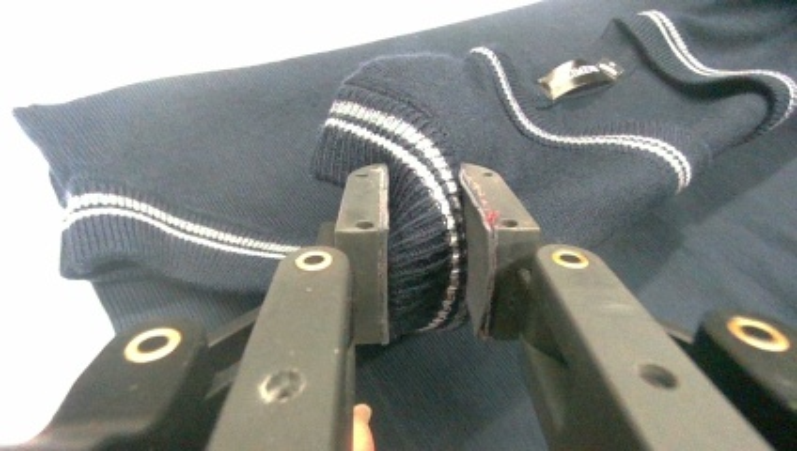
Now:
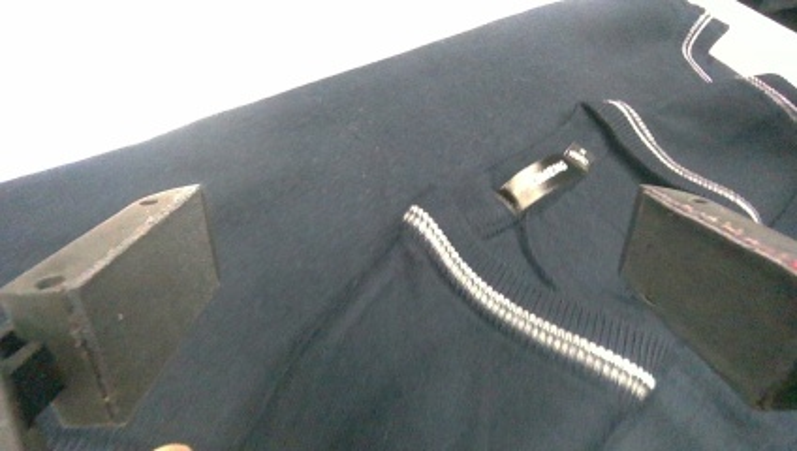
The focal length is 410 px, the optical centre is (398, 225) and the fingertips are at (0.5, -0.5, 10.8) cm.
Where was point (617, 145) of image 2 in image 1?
[645, 57]
